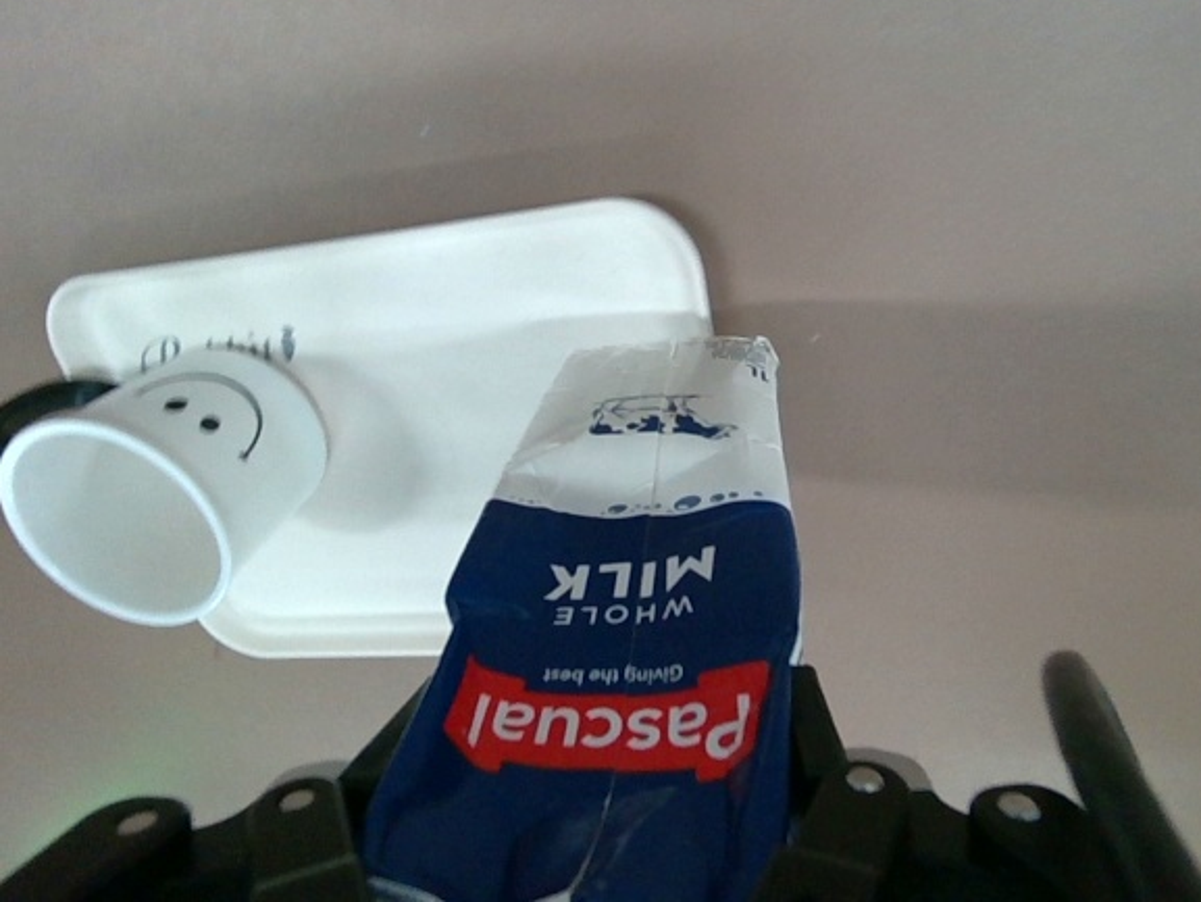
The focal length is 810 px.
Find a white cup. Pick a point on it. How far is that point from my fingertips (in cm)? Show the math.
Where the fingertips would meet: at (618, 698), depth ≈ 16.4 cm
White cup: at (140, 494), depth ≈ 34.5 cm
Forward = object depth - fingertip depth = 34.5 - 16.4 = 18.1 cm
Right of the fingertips ≈ -21.9 cm
Down from the fingertips ≈ -2.1 cm
Total distance = sqrt(forward^2 + right^2 + down^2) = sqrt(18.1^2 + (-21.9)^2 + (-2.1)^2) = 28.5 cm
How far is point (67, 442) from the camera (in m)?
0.313
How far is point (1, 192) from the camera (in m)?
0.353
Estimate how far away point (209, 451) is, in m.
0.310
